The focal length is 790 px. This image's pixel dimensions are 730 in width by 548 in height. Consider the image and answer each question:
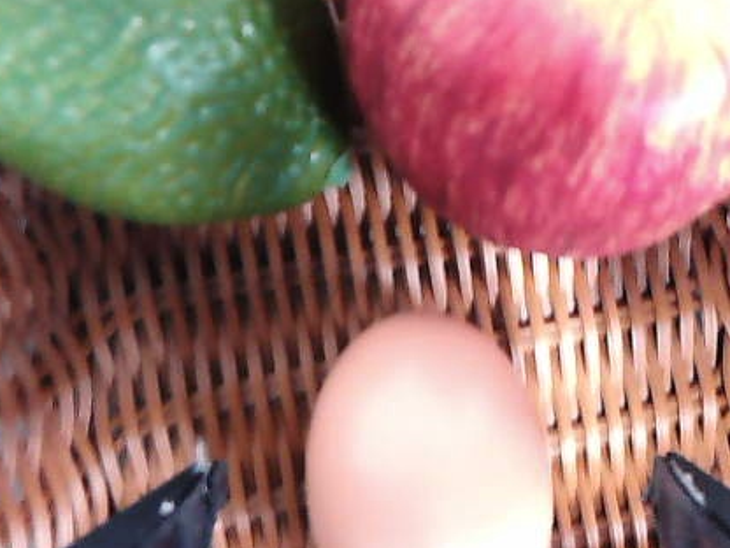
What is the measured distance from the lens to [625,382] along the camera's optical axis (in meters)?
0.162

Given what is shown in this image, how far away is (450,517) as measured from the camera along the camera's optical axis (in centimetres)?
12.3

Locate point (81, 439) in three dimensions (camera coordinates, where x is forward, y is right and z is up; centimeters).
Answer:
(16.0, -5.4, -3.2)

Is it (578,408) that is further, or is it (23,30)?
(578,408)

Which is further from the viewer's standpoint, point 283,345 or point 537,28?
point 283,345

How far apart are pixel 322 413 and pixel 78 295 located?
0.059m

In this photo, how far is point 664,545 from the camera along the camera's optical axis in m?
0.115

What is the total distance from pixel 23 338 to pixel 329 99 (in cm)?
7.4

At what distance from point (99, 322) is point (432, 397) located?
0.073 metres

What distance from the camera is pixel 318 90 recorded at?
0.407 ft

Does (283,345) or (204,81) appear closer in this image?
(204,81)

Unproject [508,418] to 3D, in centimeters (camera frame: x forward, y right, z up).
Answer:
(12.8, 2.3, -2.4)

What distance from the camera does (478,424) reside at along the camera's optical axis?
0.125 metres

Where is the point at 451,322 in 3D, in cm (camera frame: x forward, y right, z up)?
(13.7, 1.5, -0.8)

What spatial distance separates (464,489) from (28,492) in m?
0.080

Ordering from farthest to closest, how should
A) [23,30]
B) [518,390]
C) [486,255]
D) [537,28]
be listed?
[486,255], [518,390], [23,30], [537,28]

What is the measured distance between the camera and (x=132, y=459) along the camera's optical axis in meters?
0.164

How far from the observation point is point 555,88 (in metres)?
0.088

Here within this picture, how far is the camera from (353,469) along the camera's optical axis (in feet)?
0.418

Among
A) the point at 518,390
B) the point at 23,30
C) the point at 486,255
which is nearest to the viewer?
the point at 23,30

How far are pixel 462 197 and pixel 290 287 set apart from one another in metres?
0.062

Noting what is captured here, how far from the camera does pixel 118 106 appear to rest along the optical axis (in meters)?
0.112

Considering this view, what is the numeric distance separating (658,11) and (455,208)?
0.130 ft
